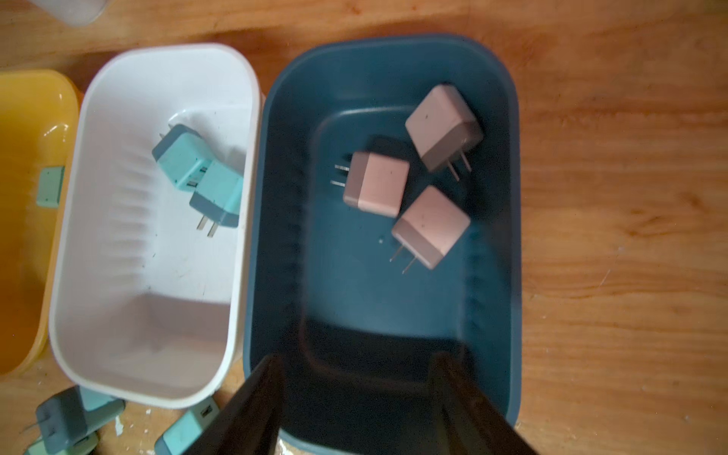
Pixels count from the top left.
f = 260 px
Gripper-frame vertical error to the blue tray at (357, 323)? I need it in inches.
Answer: down: 3.2 in
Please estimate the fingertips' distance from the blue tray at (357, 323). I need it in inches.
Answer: 4.9 in
